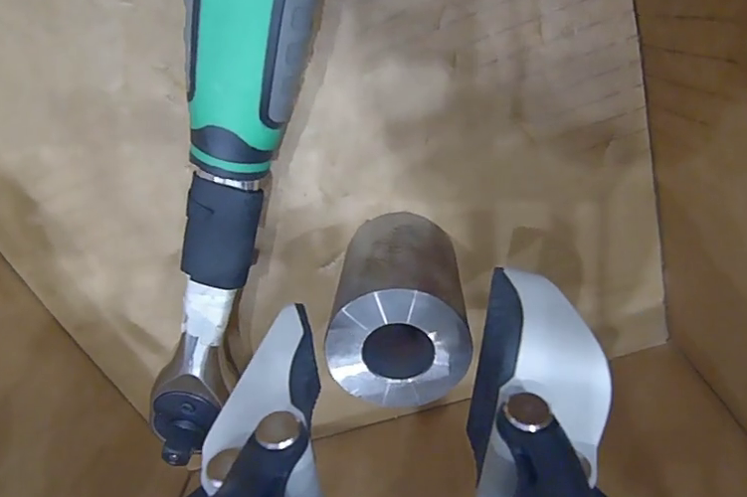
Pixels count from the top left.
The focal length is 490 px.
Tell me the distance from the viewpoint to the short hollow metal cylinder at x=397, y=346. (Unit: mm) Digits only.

130

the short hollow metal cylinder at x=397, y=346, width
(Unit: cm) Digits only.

3

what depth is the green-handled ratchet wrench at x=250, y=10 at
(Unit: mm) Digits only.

108

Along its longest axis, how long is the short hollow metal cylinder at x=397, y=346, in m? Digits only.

0.06

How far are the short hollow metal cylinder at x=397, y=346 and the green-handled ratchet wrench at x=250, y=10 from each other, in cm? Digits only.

9

